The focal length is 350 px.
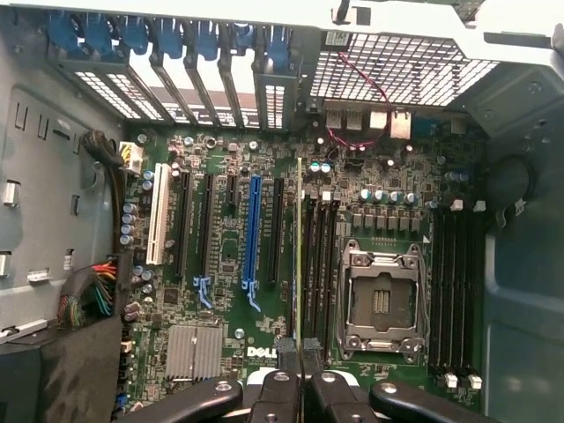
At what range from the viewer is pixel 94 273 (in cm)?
25.1

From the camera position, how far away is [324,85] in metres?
0.259

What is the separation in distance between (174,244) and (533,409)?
0.299 meters

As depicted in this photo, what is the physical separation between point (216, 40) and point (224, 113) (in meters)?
0.083

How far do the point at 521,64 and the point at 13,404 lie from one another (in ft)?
1.045

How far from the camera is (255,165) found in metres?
0.312

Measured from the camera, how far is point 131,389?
294mm

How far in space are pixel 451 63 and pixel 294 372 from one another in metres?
0.208

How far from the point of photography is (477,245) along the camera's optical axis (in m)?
0.309

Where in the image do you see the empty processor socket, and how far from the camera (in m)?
(383, 299), 0.302 m

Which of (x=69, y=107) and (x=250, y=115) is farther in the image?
(x=250, y=115)

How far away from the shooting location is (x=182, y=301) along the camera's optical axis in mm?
301

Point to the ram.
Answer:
[300, 247]

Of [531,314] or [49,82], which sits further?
[531,314]

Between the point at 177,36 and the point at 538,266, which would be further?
the point at 538,266

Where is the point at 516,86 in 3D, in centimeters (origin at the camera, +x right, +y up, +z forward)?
(14.9, 8.1, 21.7)

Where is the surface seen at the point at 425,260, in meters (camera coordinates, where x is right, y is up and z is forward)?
(0.128, -0.040, 0.308)

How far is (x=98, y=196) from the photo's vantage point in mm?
278

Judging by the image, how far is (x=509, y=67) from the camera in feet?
0.691
